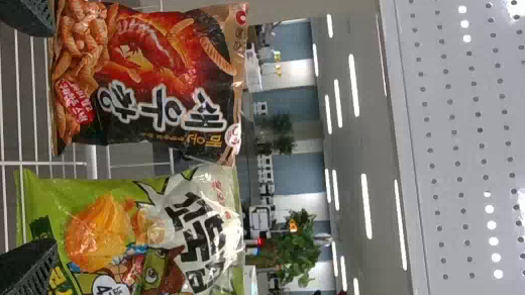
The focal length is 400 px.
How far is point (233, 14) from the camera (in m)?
0.40
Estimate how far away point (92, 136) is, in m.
0.42
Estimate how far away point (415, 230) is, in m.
0.41
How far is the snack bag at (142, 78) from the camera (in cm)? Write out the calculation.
Actual span ~ 19.1 cm
Endpoints: (52, 73), (242, 84)
Span in pixels = sqrt((242 - 52)**2 + (84 - 73)**2) = 190 px
Depth = focal length * actual span / span in pixels = 400 * 19.1 / 190 = 40.2 cm
